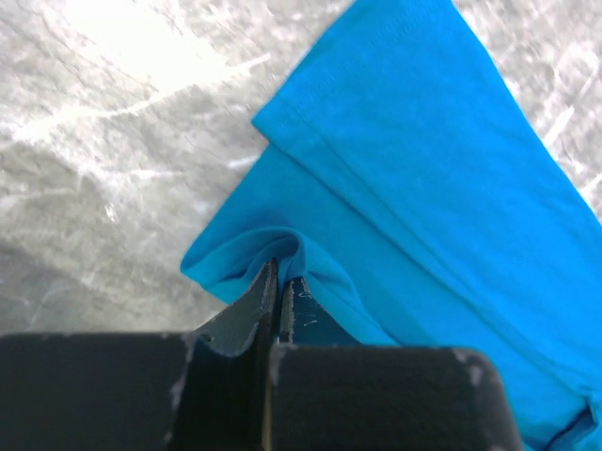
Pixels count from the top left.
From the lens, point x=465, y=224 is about 24.1 cm away.
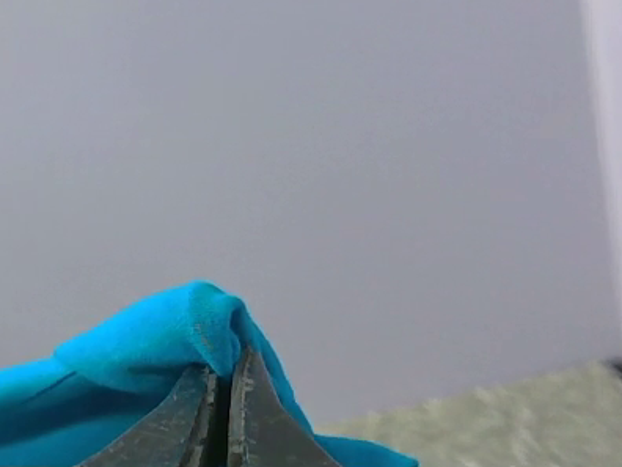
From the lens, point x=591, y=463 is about 74.9 cm away.
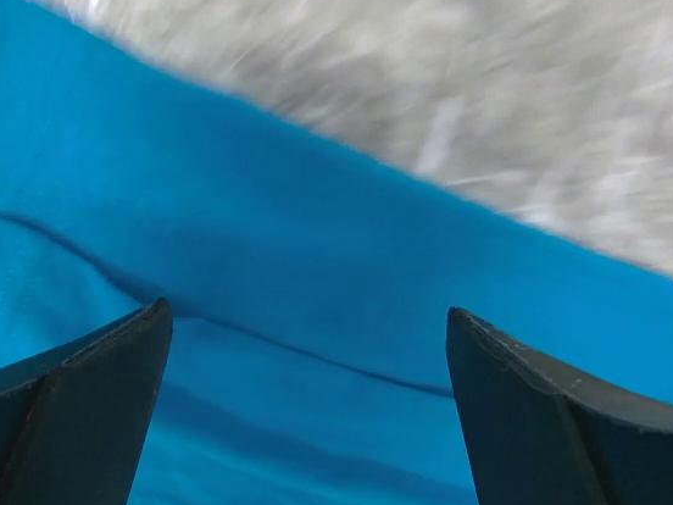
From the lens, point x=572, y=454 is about 7.3 cm away.
